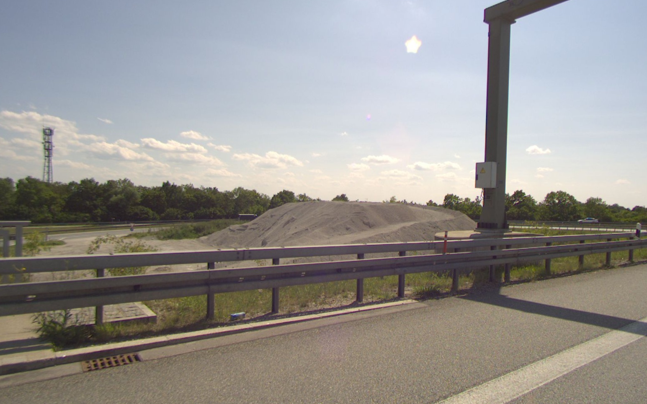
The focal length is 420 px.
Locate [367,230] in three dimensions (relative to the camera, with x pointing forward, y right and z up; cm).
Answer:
(6050, 652, -400)

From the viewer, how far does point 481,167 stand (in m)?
12.2

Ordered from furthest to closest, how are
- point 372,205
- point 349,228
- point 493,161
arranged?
point 372,205 → point 349,228 → point 493,161

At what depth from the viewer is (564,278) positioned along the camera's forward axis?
944 cm

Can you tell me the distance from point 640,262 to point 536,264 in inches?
168

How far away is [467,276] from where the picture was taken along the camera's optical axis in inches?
396

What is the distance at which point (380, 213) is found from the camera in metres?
66.5

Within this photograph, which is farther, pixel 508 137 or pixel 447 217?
pixel 447 217

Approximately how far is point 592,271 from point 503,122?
4.69m

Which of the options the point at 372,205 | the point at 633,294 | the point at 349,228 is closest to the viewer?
the point at 633,294

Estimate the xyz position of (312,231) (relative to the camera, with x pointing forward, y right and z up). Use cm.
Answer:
(5715, -143, -398)

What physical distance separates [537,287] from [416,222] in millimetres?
52636

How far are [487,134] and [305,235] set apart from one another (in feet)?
145

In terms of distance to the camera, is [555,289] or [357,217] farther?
[357,217]

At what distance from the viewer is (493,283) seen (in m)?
9.03

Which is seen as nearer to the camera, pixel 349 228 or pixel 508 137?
pixel 508 137

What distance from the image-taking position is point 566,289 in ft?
26.2

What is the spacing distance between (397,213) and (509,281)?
60220mm

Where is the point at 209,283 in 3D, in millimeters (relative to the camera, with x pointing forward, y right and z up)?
(35871, -9785, -6773)

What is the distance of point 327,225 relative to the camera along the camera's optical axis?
61.2 m

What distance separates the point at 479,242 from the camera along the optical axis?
9.03 metres

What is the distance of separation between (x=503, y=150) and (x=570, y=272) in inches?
149

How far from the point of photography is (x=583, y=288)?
8.20 metres
